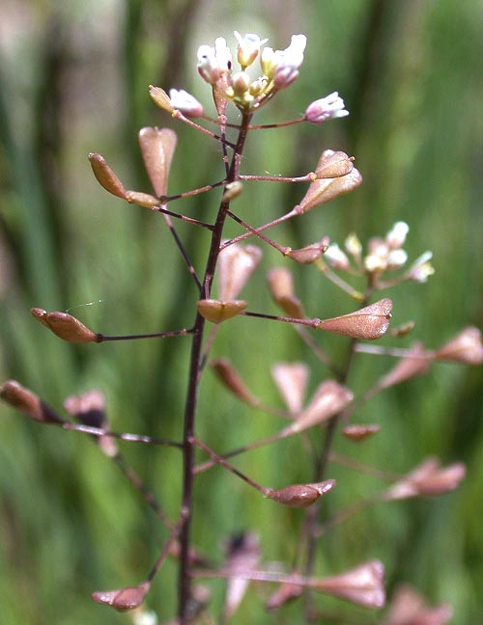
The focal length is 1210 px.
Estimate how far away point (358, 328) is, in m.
0.099
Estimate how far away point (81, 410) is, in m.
0.114
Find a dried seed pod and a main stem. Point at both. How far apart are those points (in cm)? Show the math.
Dried seed pod: at (361, 321), depth ≈ 9.9 cm
Main stem: at (197, 379), depth ≈ 10.2 cm
Difference in the image plane ≈ 1.4 cm
Depth difference = 10.2 − 9.9 = 0.3 cm
Total distance = √(difference in the image plane² + depth difference²) = √(1.4² + 0.3²) = 1.4 cm
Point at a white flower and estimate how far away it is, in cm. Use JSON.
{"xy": [326, 109], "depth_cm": 9.5}
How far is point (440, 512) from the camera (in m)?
0.138
